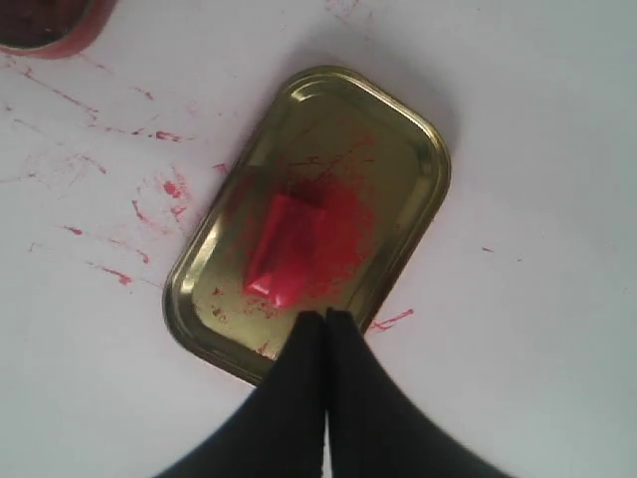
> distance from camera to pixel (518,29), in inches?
8.4
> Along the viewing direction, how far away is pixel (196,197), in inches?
8.1
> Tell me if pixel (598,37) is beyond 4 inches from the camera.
yes
